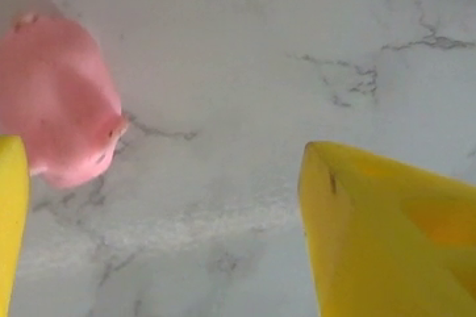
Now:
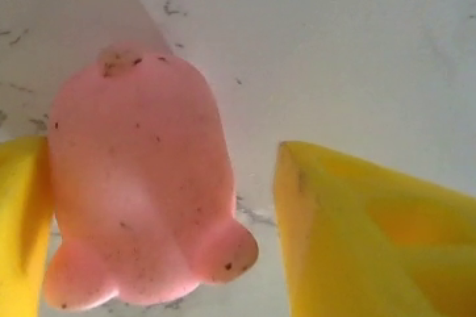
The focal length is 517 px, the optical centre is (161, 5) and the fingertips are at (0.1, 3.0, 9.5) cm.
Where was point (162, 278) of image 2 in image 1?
[73, 152]
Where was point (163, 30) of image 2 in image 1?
[66, 7]
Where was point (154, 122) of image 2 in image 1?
[53, 55]
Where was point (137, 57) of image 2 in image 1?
[35, 17]
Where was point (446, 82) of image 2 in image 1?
[259, 20]
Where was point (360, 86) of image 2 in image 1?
[203, 30]
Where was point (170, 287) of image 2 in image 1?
[80, 158]
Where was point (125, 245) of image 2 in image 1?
[46, 136]
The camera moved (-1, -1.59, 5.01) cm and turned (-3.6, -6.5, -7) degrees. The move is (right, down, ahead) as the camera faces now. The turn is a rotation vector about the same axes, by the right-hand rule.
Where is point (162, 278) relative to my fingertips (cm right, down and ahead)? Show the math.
In image 1: (73, 152)
Lens distortion: small
With the camera's turn undone = (73, 152) rotated by (3.6, 6.5, 7) degrees = (118, 108)
Parallax in y = 108 − 278 = -170 px
Pixels from centre = 108 − 5 = 103 px
Depth = (focal length × move down − pixels from centre × move ahead) ÷ parallax = (517 × (-1.59) − 103 × 5.01) ÷ (-170) = (-822.03 − 516.03) ÷ (-170) = -1338.06 ÷ (-170) = 7.9 cm
Right of the camera = (x − centre x) × depth ÷ focal length = (162 − 161) × 7.9 ÷ 517 = 0.0 cm
Down from the camera = (y − centre y) × depth ÷ focal length = (278 − 5) × 7.9 ÷ 517 = 4.2 cm
Offset = (right, down, depth) − fingertips = (0.0, 4.2, 7.9) − (0.1, 3.0, 9.5) = (-0.1, 1.2, -1.6) cm
Between the fingers? yes
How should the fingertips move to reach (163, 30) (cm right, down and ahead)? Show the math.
In image 1: (66, 7)
Lens distortion: small
With the camera's turn undone = (66, 7) rotated by (3.6, 6.5, 7) degrees = (128, -33)
Parallax in y = -33 − 30 = -63 px
Pixels from centre = -33 − 5 = -38 px
Depth = (focal length × move down − pixels from centre × move ahead) ÷ parallax = (517 × (-1.59) − (-38) × 5.01) ÷ (-63) = (-822.03 − (-190.38)) ÷ (-63) = -631.65 ÷ (-63) = 10.0 cm
Right of the camera = (x − centre x) × depth ÷ focal length = (163 − 161) × 10.0 ÷ 517 = 0.0 cm
Down from the camera = (y − centre y) × depth ÷ focal length = (30 − 5) × 10.0 ÷ 517 = 0.5 cm
Offset = (right, down, depth) − fingertips = (0.0, 0.5, 10.0) − (0.1, 3.0, 9.5) = (-0.1, -2.5, 0.5) cm
Between the fingers? no
